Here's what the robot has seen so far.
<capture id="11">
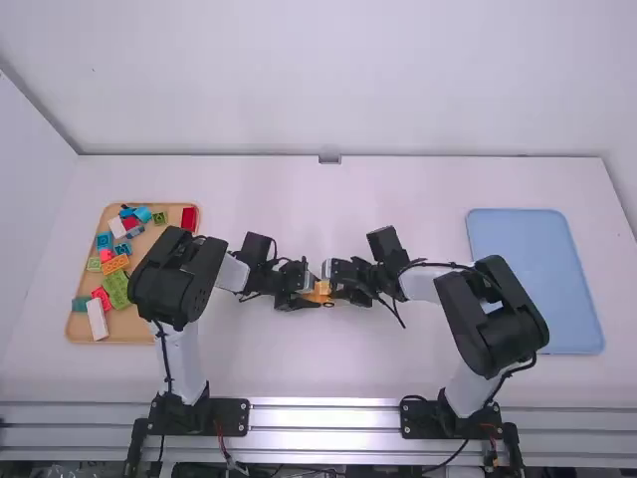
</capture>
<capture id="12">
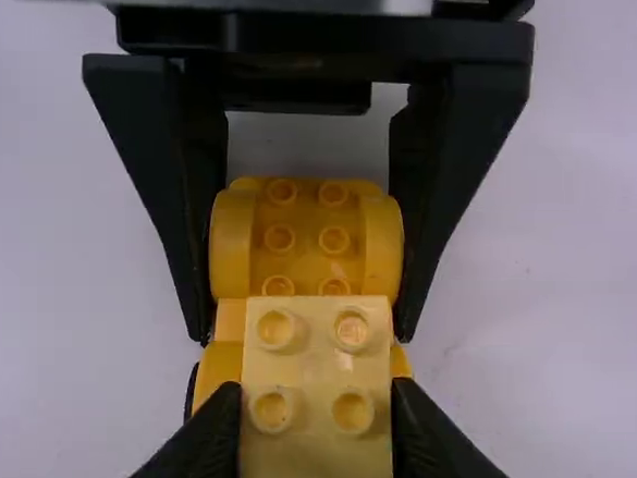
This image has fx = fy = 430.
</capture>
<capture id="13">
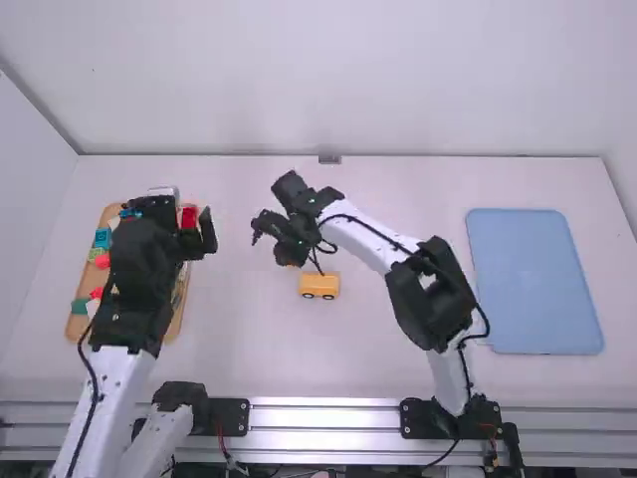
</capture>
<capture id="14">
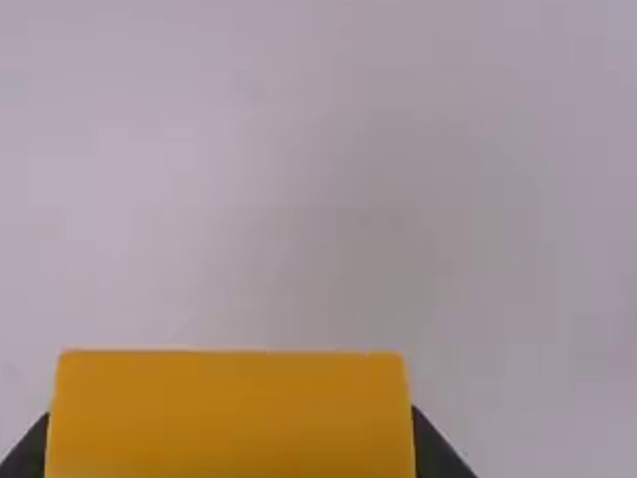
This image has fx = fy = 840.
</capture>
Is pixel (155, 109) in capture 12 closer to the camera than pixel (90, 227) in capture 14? Yep
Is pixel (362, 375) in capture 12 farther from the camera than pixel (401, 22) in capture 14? Nope
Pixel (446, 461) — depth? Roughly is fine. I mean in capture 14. Around 0.08 m
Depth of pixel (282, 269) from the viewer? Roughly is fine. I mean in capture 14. Around 0.20 m
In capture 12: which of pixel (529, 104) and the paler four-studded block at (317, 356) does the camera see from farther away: Pixel (529, 104)
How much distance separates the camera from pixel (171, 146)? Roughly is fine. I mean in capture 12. Around 0.10 m
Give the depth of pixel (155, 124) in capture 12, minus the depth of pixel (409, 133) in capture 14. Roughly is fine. -0.10 m
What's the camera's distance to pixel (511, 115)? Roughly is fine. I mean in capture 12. Around 0.09 m
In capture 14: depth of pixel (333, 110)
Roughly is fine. Around 0.19 m
